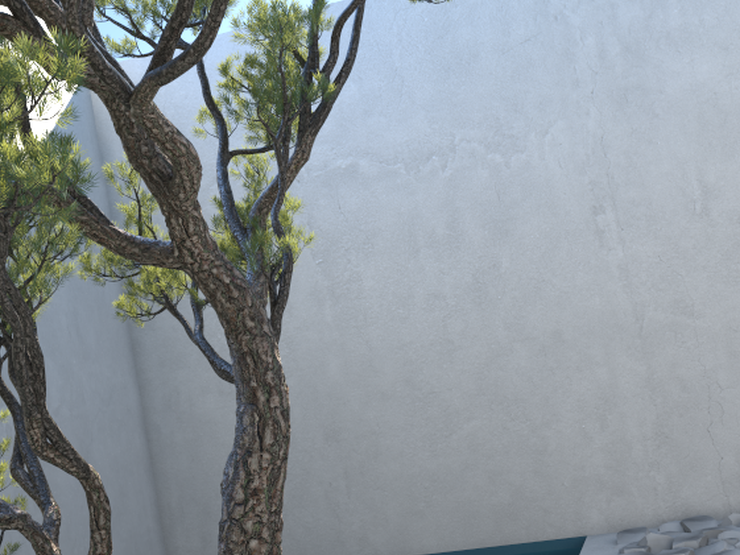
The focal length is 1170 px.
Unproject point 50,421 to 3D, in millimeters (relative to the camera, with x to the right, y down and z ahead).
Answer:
(-727, 328, 2610)

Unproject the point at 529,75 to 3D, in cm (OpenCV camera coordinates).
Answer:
(75, -95, 559)

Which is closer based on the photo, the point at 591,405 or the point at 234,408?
the point at 591,405

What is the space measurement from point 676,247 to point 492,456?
129 centimetres

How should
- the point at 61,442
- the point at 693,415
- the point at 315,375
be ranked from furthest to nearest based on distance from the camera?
1. the point at 315,375
2. the point at 693,415
3. the point at 61,442

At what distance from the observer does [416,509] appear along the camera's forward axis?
5674 mm

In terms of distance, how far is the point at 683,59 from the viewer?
541cm

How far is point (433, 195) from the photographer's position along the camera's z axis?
5689 millimetres

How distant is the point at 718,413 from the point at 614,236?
918 millimetres

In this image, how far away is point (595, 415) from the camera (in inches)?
215

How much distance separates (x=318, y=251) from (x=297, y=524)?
4.51 ft

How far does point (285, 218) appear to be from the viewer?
10.5 feet

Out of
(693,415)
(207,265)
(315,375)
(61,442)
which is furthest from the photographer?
(315,375)

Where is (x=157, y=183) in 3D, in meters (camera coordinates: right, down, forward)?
(-0.51, -0.22, 2.77)

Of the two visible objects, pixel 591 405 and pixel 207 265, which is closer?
pixel 207 265

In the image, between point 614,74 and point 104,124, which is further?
point 104,124

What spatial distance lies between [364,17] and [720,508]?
9.36ft

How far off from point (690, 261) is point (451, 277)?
1088 mm

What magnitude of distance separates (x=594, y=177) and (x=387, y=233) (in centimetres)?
101

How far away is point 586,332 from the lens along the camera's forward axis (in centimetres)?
549

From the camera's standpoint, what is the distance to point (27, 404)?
250 cm

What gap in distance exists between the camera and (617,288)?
5.46 m

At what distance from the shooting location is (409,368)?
18.7 feet
